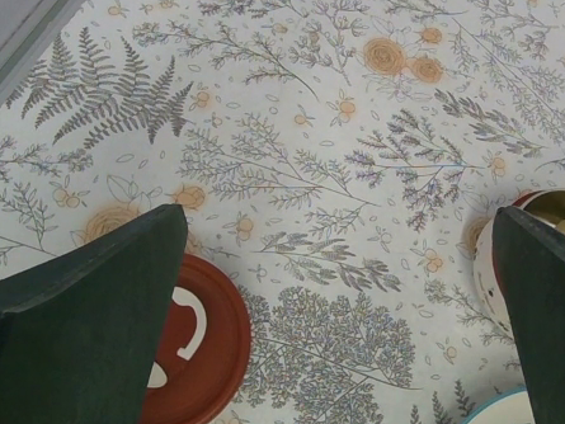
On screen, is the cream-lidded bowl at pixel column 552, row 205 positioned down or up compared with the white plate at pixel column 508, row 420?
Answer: up
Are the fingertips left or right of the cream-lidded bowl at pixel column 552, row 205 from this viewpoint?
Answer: left
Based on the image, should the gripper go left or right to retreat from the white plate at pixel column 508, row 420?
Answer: left
